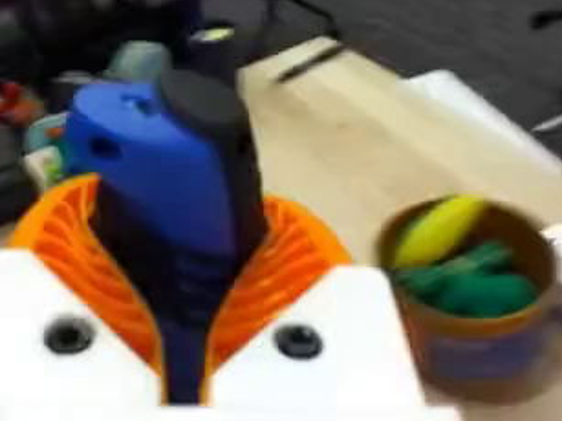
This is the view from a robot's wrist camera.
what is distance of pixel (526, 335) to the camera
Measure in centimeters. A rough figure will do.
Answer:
Around 54 centimeters
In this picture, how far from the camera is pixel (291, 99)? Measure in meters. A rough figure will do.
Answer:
Around 0.95 meters
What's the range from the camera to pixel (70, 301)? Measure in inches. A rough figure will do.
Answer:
Around 5 inches
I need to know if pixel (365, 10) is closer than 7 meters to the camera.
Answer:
Yes
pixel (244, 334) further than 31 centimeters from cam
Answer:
No
